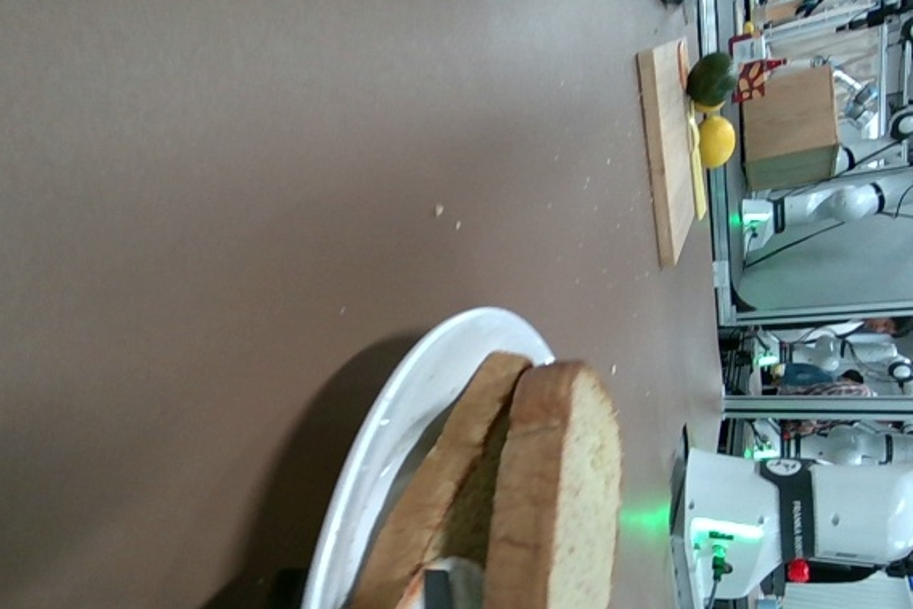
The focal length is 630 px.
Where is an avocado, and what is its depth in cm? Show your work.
Pixel: (714, 74)
Edges: (696, 66), (728, 92)
Size in the image = sqrt((728 - 696)^2 + (92 - 66)^2) = 41 px
True size ≈ 5.9 cm
Distance from the camera = focal length * true size / size in the image = 630 * 5.9 / 41 = 90.7 cm
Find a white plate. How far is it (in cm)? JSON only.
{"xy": [433, 375], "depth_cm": 19.8}
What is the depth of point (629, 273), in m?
0.584
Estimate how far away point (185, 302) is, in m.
0.144
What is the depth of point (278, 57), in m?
0.175
